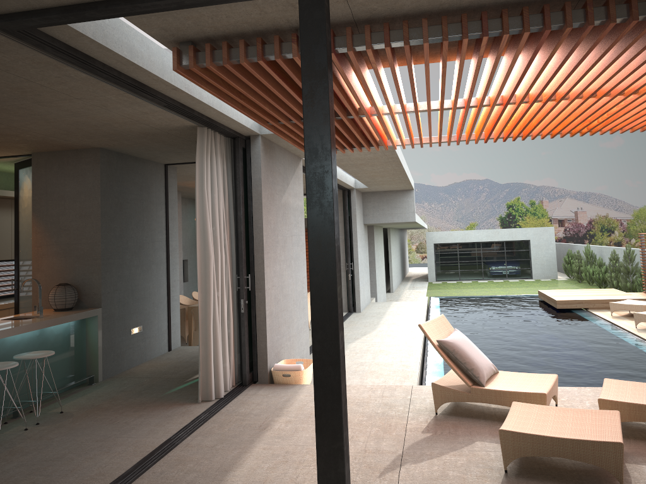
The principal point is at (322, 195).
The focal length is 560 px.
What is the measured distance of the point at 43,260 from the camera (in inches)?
285

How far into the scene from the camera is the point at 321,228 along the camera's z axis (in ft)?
8.07

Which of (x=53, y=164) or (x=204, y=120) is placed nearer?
(x=204, y=120)

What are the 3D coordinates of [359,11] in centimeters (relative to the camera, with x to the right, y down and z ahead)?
(21, -106, 321)

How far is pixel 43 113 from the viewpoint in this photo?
5296 millimetres

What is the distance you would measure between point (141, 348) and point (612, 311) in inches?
396

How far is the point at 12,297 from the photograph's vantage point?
9273mm

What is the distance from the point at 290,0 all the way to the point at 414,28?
76 cm

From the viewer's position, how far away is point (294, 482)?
3.86 meters

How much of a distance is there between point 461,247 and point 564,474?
91.3 feet

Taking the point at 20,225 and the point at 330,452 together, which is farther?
the point at 20,225

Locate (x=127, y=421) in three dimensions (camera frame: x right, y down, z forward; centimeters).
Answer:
(-186, 215, 531)

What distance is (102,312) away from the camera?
7.05 metres

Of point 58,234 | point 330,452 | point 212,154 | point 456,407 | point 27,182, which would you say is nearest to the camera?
point 330,452

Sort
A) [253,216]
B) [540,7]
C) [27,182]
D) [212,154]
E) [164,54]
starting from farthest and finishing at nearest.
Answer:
[27,182] → [253,216] → [212,154] → [164,54] → [540,7]

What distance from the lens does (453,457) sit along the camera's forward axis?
4.18 metres

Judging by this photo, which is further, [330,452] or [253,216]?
[253,216]

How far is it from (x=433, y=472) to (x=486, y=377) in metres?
1.43

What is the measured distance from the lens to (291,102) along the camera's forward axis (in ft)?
14.9

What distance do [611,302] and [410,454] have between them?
9995mm

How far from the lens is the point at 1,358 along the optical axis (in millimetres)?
5606

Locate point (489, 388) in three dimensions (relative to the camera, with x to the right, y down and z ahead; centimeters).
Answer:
(148, 172, 496)

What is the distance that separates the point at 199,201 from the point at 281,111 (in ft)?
5.24
